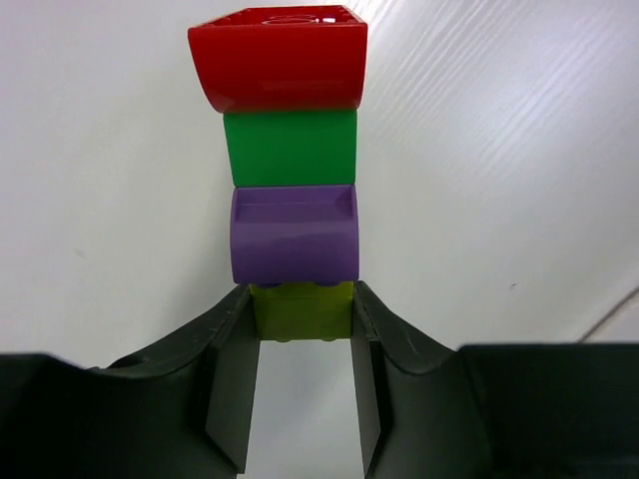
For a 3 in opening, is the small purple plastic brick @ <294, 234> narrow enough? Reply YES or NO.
YES
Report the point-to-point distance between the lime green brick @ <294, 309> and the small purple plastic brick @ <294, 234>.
Roughly 1.4 in
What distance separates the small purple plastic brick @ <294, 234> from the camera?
Roughly 4.2 in
